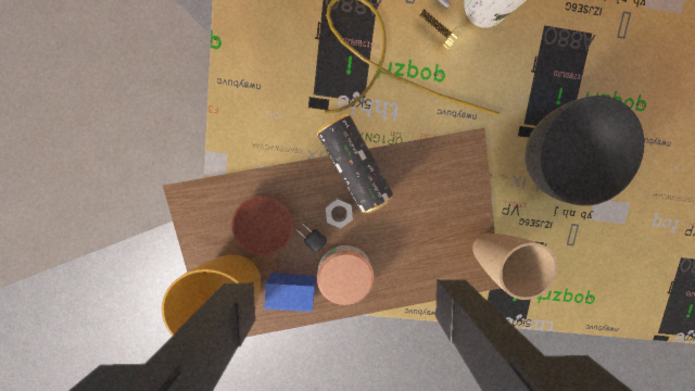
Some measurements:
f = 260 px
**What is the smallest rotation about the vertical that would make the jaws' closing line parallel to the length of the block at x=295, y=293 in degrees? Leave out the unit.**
6

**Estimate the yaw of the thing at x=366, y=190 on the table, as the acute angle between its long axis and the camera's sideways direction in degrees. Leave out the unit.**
60

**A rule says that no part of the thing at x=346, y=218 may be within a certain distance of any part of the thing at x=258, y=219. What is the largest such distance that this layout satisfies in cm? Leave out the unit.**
5.0

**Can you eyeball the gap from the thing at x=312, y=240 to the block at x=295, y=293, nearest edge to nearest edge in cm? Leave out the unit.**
4.5

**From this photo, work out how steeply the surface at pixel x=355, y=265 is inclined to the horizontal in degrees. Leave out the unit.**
0

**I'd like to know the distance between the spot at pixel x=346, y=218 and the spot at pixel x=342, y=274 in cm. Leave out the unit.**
8.2

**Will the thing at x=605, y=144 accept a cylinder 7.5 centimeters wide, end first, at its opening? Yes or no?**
yes

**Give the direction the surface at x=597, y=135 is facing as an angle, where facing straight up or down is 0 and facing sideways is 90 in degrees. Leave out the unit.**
53

